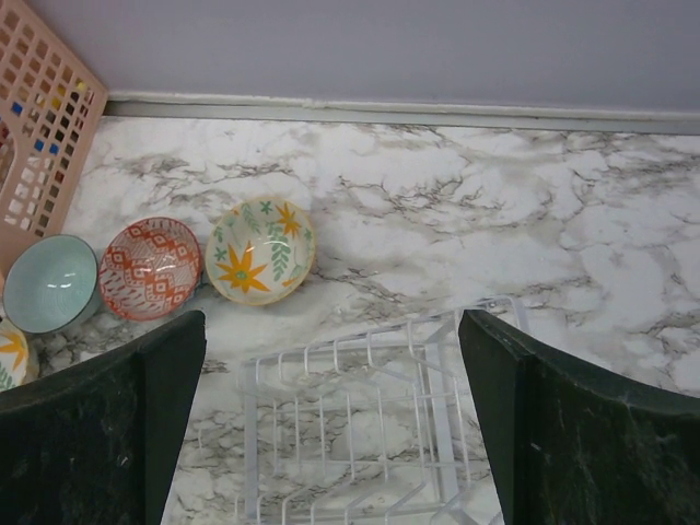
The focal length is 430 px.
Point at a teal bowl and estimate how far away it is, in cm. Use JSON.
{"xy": [51, 292], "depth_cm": 50.2}
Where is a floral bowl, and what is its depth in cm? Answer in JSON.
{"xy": [260, 246], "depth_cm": 50.4}
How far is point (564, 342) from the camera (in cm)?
44.2
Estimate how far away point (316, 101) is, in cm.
57.7
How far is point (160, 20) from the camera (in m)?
0.49
